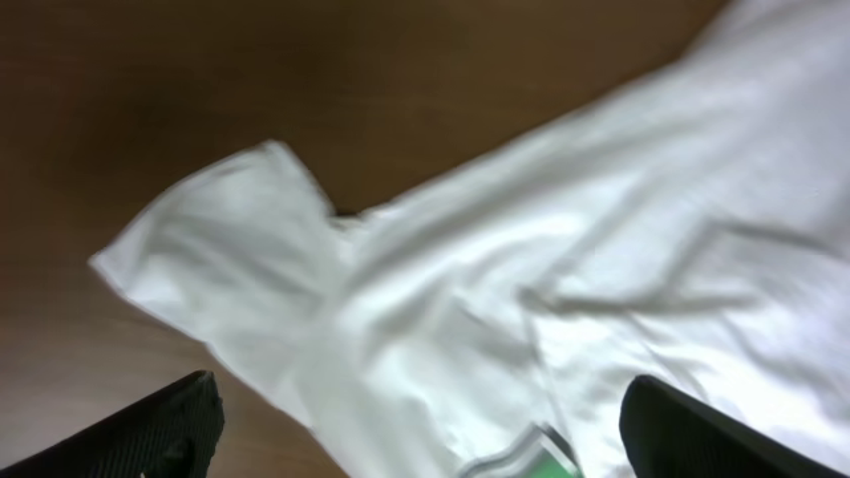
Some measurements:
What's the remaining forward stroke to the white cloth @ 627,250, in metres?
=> around 0.172 metres
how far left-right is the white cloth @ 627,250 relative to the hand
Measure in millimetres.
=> 129 millimetres right
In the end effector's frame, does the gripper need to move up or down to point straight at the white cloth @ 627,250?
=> down
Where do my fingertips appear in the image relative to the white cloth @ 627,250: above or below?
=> below
